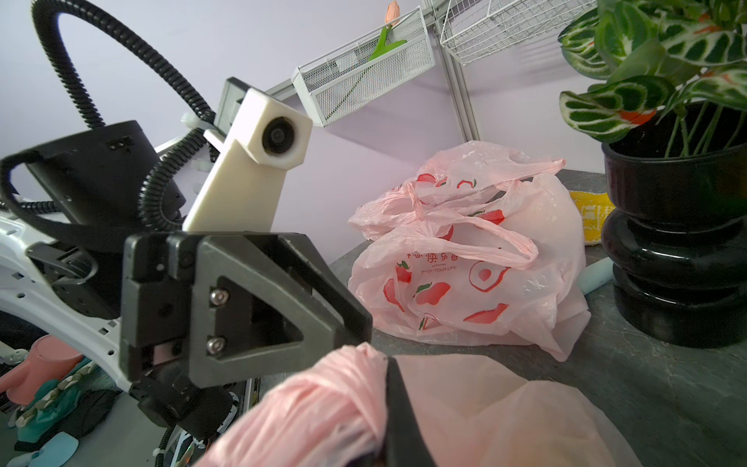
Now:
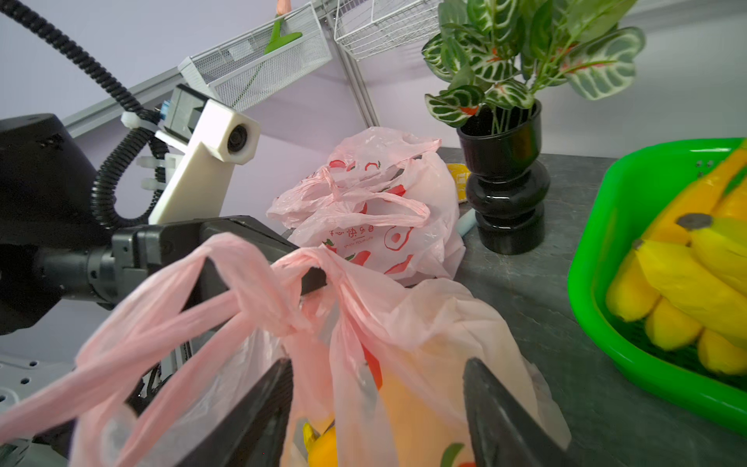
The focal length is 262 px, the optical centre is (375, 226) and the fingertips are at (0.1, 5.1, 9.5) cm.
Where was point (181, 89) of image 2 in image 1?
[229, 82]
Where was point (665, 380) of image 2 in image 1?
out of view
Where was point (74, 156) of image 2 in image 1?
[141, 159]
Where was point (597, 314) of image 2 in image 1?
out of view
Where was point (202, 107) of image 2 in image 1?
[242, 99]
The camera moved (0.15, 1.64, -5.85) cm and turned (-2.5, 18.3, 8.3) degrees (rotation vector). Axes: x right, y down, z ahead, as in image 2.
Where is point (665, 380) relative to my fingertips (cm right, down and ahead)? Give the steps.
Same point in image 1: out of view, so can't triangulate
Estimated depth ≈ 16.7 cm
Right of the camera ≈ 18.6 cm
Down from the camera ≈ 9.2 cm
From the fingertips = (right, down, depth) − fingertips = (18.6, 9.2, 16.7) − (0.1, 5.1, 9.5) = (18.5, 4.1, 7.2) cm
Would closing now pinch that exact spot? no
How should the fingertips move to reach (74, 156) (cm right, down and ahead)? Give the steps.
Same point in image 1: (141, 159)
Lens distortion: small
Corrected for the turn = (141, 159) rotated by (2.5, -18.3, -8.3) degrees = (-101, 170)
Parallax in x = -101 − 74 = -175 px
Pixels from centre = -101 − 375 = -476 px
Depth = (focal length × move right − pixels from centre × move ahead) / parallax = (262 × 0.15 − (-476) × (-5.85)) / (-175) = (39.3 − 2784.6) / (-175) = -2745.3 / (-175) = 15.7 cm
Right of the camera ≈ -18.1 cm
Down from the camera ≈ -3.9 cm
From the fingertips = (right, down, depth) − fingertips = (-18.1, -3.9, 15.7) − (0.1, 5.1, 9.5) = (-18.2, -9.0, 6.2) cm
Would closing now pinch that exact spot? no
